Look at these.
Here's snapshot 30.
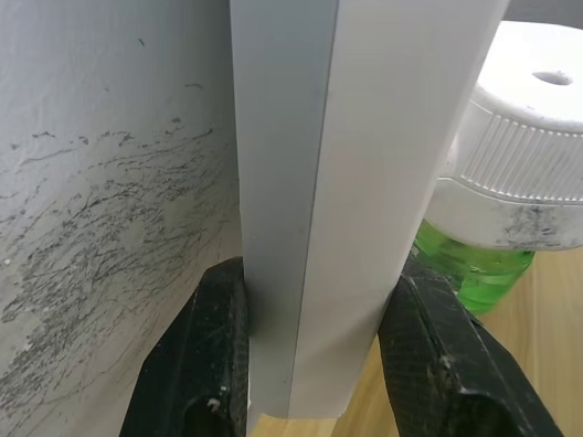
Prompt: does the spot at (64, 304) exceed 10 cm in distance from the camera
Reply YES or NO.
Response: NO

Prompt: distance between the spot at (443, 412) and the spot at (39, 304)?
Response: Estimated: 6.6 cm.

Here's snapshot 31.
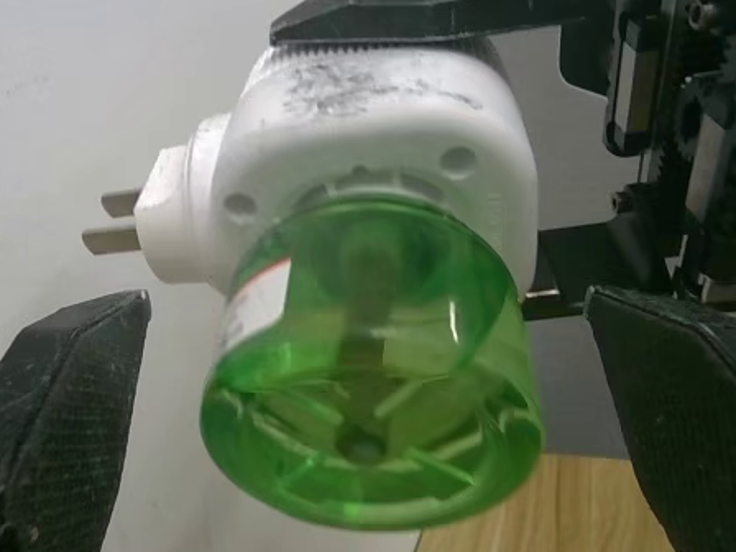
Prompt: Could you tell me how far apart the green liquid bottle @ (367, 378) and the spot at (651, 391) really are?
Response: Close to 3.9 cm.

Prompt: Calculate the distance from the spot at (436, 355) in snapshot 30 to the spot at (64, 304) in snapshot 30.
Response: Looks like 6.3 cm.

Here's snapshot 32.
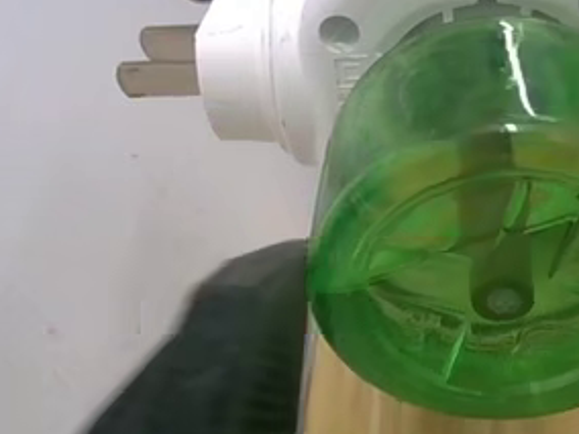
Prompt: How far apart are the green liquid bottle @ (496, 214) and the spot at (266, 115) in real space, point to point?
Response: ~5.2 cm

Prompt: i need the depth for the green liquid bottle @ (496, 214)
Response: It's about 8.4 cm away.

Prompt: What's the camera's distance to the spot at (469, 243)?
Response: About 8.7 cm.

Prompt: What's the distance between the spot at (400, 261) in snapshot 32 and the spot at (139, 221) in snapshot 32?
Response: The distance is about 34.8 cm.

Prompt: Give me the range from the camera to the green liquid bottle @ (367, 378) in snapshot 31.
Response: The green liquid bottle @ (367, 378) in snapshot 31 sits about 7.5 cm away.

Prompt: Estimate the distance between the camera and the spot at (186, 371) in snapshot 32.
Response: About 7.1 cm from the camera.

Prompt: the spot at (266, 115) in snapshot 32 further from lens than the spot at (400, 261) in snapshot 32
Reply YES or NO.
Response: YES

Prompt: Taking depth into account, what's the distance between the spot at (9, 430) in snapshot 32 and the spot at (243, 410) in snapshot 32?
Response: About 26.3 cm, straight-line.

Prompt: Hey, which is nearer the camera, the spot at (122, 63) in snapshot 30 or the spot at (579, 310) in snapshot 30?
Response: The spot at (122, 63) in snapshot 30 is nearer the lens.

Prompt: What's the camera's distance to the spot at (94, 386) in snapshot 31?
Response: 7.7 cm.

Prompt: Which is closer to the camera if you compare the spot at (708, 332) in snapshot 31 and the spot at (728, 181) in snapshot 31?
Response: The spot at (708, 332) in snapshot 31, it seems.

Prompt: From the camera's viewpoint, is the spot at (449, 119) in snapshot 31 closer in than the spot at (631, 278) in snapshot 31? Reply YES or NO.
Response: YES

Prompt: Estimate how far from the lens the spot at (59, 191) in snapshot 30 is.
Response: I'd say 6.5 cm.

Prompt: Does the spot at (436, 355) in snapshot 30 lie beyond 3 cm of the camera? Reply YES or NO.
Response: YES

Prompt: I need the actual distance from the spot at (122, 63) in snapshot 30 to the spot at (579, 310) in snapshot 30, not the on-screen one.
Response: Straight line: 48.2 cm.

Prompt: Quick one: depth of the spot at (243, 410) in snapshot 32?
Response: The depth is 6.7 cm.

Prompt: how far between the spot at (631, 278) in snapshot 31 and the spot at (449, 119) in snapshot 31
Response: 7.5 cm

